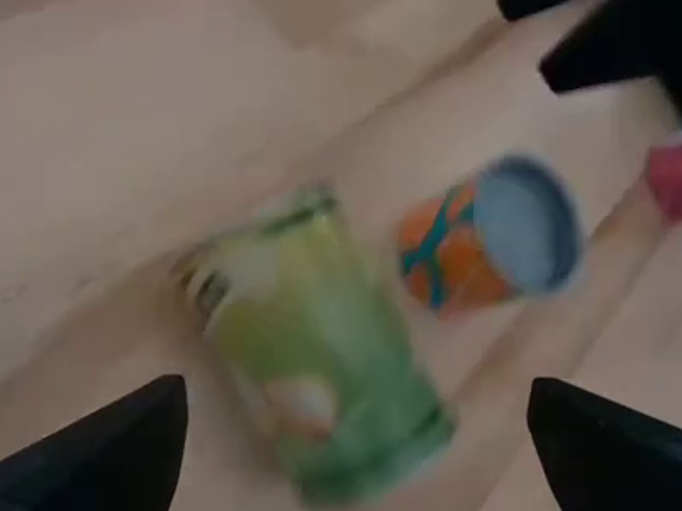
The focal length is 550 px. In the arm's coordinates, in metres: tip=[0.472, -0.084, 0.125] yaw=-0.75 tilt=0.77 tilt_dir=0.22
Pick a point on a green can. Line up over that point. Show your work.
Green can: pixel (323, 389)
Spot straight below the gripper: (189, 431)
Offset right in the image: about 0.025 m
Offset up in the image: about 0.011 m
Image right, in the arm's axes = (cos(yaw), sin(yaw)) = (cos(-0.75), sin(-0.75)) = (0.732, -0.682)
Image up, in the arm's axes = (-sin(yaw), cos(yaw)) = (0.682, 0.732)
Move = offset right * image right + offset up * image up = 0.025 * (0.732, -0.682) + 0.011 * (0.682, 0.732) = (0.026, -0.009) m
Target = tip + move = (0.472, -0.084) + (0.026, -0.009) = (0.498, -0.093) m
Distance to move = sqrt(0.026^2 + (-0.009)^2) = 0.028 m
Lined up before moving (within 0.02 m)? 0.028 >= 0.02, so no
